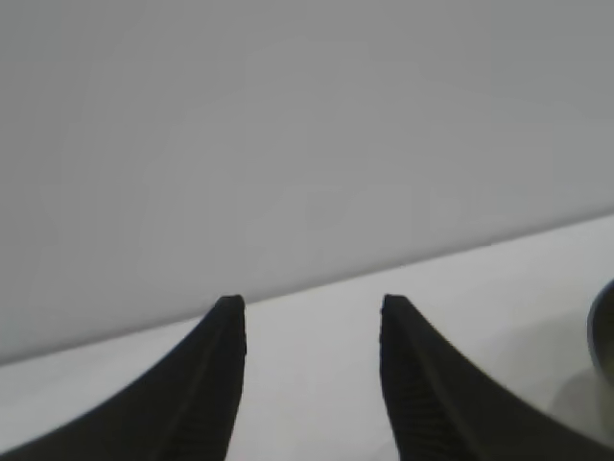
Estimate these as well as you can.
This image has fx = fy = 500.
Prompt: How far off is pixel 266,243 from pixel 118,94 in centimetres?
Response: 18.3

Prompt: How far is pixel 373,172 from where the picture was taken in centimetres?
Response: 46.9

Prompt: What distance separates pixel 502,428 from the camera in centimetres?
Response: 6.9

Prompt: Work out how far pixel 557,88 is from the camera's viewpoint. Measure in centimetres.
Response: 47.8

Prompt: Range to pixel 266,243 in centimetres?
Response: 46.7

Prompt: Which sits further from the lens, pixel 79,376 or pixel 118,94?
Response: pixel 79,376

